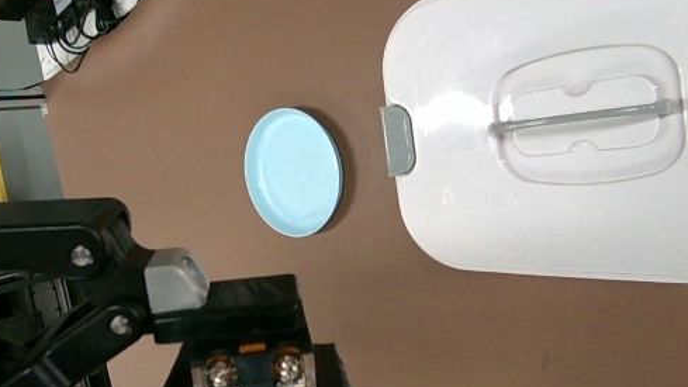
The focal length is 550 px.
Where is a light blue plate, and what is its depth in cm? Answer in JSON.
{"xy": [291, 162], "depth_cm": 77.0}
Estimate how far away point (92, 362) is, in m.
0.156
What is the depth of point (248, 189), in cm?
81.4
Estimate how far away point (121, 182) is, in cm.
110.2
